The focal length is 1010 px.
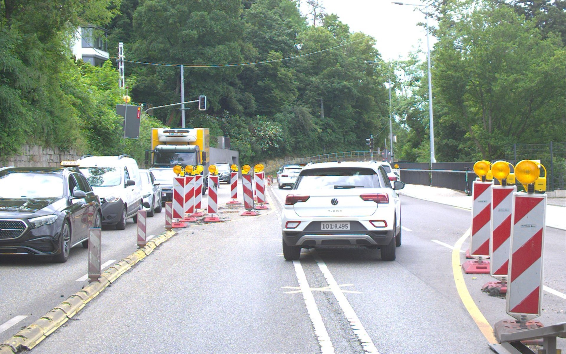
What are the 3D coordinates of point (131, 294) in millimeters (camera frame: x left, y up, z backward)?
(1795, -1445, -12131)

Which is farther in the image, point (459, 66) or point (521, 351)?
point (459, 66)

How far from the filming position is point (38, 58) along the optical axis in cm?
3141

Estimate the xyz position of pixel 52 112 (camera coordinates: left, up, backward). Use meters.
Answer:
(7.42, 1.95, -32.83)

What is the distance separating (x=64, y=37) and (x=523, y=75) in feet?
64.9

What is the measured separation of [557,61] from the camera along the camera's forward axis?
1707 inches

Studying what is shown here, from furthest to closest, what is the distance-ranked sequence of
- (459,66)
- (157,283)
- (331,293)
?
(459,66) > (157,283) > (331,293)

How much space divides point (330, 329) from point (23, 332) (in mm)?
2845

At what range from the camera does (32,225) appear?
49.9 ft

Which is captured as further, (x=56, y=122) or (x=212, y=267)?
(x=56, y=122)

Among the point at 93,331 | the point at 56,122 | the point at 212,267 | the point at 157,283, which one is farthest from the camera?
the point at 56,122

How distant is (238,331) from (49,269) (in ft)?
20.8

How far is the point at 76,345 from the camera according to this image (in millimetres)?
8609

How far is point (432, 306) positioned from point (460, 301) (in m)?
0.31

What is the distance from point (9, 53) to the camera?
27904mm

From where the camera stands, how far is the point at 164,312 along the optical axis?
34.5 ft

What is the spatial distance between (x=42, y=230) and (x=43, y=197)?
3724 millimetres

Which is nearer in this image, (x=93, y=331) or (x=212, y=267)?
(x=93, y=331)

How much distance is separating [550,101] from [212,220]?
21.3 meters

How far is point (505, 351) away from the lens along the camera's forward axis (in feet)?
27.2

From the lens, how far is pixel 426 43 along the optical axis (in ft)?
215

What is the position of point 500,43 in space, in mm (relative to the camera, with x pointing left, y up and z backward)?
(-9516, 5617, -43899)

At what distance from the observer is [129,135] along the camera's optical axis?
1919 inches
